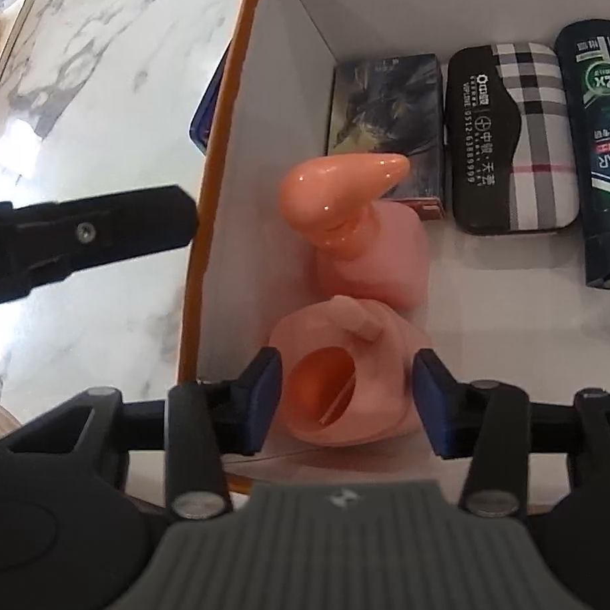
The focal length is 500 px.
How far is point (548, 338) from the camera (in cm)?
18.9
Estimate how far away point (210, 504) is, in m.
0.057
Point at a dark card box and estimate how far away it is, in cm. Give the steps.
Location: (386, 120)
Edges: (327, 137), (442, 136)
Size in pixels = sqrt((442 - 327)**2 + (137 - 136)**2) = 115 px
Physical size ~ 5.5 cm
Distance from the camera = focal length * physical size / size in pixels = 500 * 5.5 / 115 = 23.9 cm
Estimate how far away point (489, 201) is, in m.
0.201
